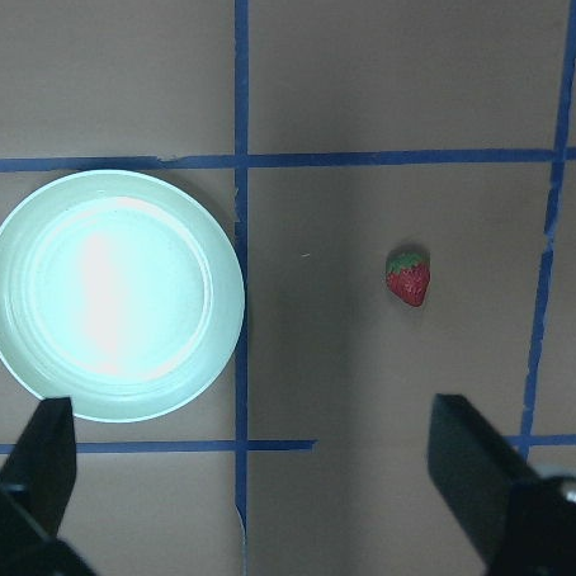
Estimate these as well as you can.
Query: To move the plate located at (112, 283) off the picture by the shortest route, should it be slid right or left? Answer in JSON.
Result: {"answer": "left"}
Query: To find the strawberry located at (407, 270) in a copy of this photo flipped top-to-bottom, should you look on the left or right? Answer in JSON.
Result: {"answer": "right"}
